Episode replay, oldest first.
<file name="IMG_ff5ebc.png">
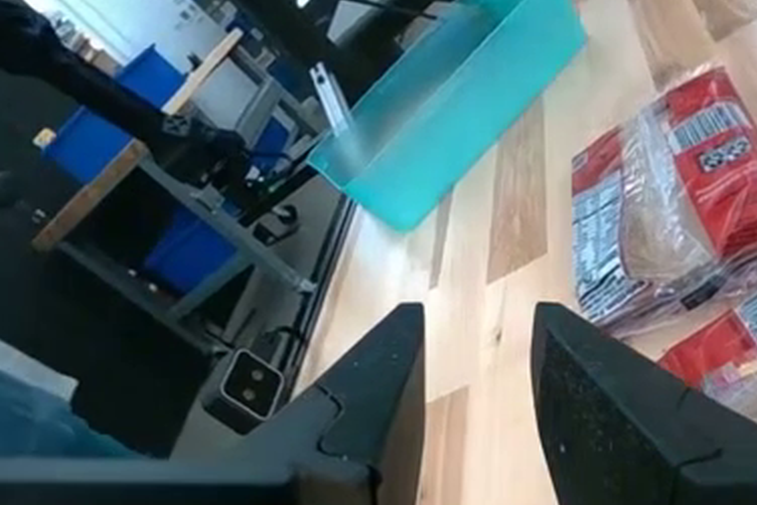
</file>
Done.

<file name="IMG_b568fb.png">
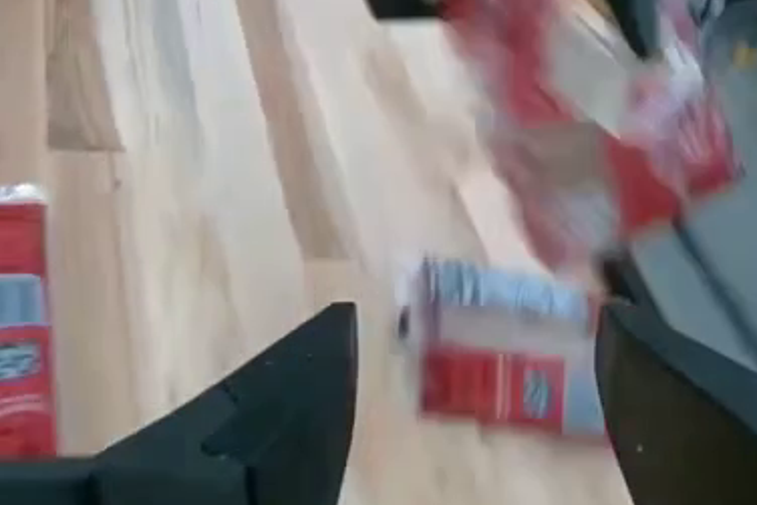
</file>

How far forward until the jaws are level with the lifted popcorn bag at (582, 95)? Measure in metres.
Ignoring sideways offset, the lifted popcorn bag at (582, 95) is ahead of the fingertips along the gripper's pointing direction by 0.149 metres.

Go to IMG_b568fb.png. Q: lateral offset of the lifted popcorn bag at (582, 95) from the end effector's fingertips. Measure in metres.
I need to move sideways to line up with the lifted popcorn bag at (582, 95), and the move is 0.050 metres to the right.

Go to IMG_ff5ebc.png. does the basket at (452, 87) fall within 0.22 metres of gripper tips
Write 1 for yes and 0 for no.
0

